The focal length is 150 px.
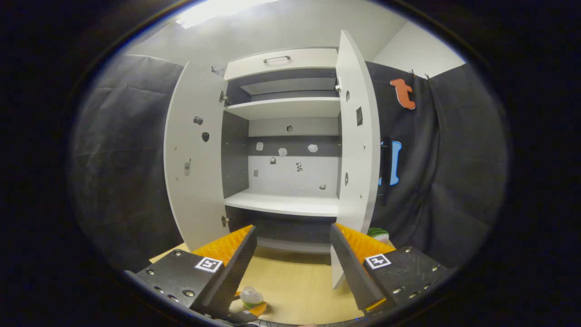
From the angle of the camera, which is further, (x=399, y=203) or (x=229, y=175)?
(x=399, y=203)

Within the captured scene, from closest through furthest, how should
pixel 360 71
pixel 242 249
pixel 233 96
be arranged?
pixel 242 249 < pixel 360 71 < pixel 233 96

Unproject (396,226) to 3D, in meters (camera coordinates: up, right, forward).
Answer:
(-0.522, 0.814, 0.815)

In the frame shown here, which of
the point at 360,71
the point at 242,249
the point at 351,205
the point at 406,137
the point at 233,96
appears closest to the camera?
the point at 242,249

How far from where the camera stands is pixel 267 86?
25.44 inches

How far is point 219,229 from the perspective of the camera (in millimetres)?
519

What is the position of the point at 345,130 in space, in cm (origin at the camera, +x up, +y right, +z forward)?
(12.2, 15.9, 39.1)

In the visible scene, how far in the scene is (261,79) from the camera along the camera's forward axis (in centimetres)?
54.5

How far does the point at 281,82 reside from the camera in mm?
602

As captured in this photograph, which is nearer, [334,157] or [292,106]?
[292,106]

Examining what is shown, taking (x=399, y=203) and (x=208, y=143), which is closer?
(x=208, y=143)

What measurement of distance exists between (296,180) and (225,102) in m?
0.569

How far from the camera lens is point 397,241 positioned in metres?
0.828

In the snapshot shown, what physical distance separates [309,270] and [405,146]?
995 millimetres

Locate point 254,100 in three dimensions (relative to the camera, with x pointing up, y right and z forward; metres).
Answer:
(0.446, -0.218, 0.761)

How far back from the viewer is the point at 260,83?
1.968 ft

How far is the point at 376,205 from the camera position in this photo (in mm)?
829

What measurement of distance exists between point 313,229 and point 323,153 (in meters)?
0.485

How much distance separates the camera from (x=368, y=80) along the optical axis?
18.9 centimetres

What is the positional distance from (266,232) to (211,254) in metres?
0.722

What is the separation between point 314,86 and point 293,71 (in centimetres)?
19.5

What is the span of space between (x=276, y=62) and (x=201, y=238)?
0.843m

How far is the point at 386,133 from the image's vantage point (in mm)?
748
